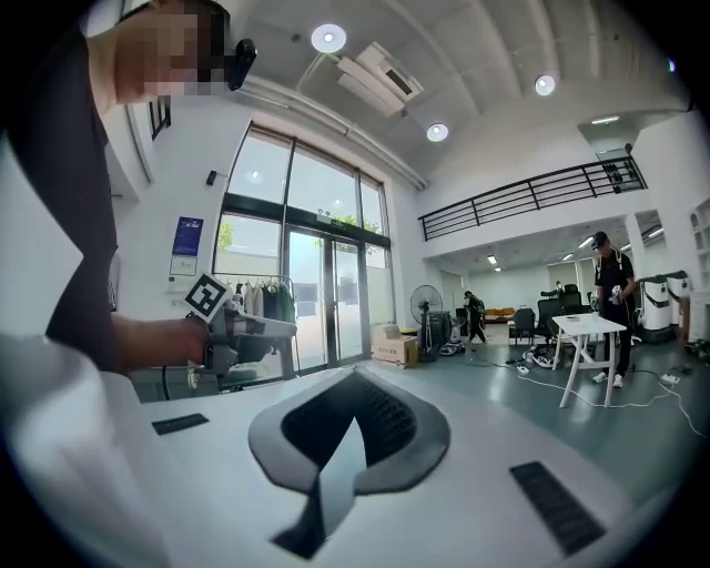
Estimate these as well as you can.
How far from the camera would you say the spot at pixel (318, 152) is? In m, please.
About 2.944 meters.
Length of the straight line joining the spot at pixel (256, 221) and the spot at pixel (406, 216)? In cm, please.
About 351.0 centimeters.
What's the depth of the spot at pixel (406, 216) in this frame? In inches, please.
About 162.0 inches.
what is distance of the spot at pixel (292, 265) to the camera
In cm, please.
About 245.8 centimeters.
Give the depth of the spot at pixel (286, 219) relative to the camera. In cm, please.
About 236.5 centimeters.
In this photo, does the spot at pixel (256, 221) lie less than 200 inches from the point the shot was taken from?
Yes.
